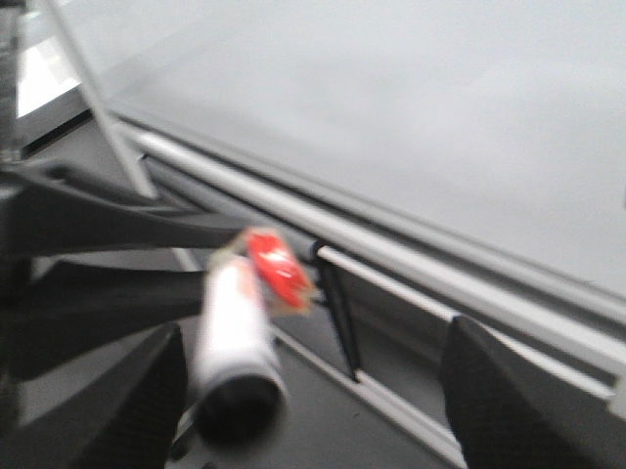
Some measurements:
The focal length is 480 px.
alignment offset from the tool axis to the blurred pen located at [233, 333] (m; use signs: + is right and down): -0.02, -0.02
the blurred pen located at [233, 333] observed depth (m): 0.09
